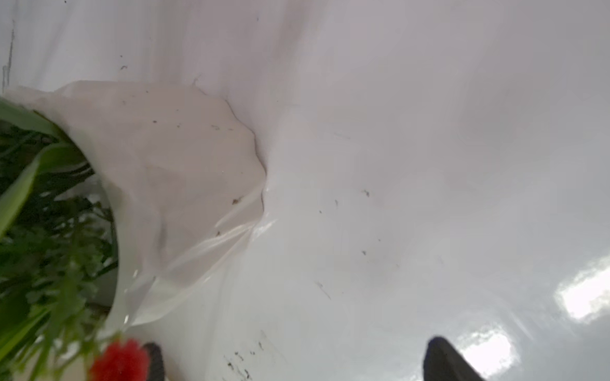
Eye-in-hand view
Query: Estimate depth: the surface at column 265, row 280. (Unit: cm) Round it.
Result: That's 18 centimetres.
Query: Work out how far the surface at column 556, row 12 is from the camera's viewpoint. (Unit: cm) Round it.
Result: Maybe 12 centimetres.
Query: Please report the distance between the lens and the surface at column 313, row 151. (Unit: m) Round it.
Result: Estimated at 0.16 metres.
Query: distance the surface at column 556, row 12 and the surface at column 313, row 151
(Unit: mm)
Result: It's about 98 millimetres.
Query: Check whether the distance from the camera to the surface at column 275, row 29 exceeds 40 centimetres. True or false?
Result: false
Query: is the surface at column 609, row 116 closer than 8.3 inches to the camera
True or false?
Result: true
